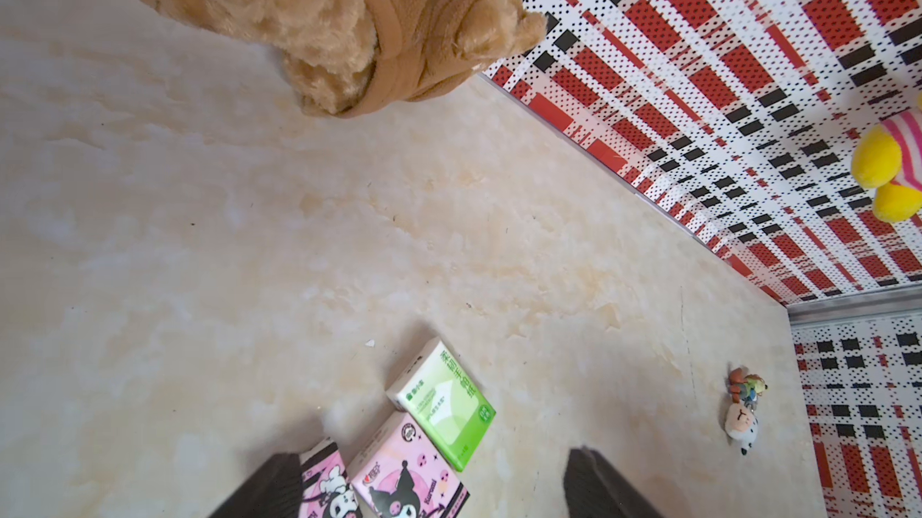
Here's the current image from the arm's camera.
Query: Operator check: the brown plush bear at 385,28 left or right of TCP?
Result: Left, I think.
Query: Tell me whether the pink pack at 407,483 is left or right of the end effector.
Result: I'm going with left.
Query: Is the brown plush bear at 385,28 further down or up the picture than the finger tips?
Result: In the picture, the brown plush bear at 385,28 appears further up.
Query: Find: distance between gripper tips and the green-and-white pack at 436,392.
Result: Estimated at 17.8 cm.
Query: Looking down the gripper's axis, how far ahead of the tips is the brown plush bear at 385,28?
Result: The brown plush bear at 385,28 is 21.5 cm ahead.
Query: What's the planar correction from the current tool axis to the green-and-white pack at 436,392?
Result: It's 0.4 cm right and 11.3 cm down in the gripper's frame.
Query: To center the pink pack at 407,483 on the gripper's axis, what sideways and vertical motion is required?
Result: To center the pink pack at 407,483 on the tool axis, the gripper moves 1.6 cm left and 14.3 cm down.
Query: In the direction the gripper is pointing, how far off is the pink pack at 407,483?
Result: I'd say 9.2 cm.
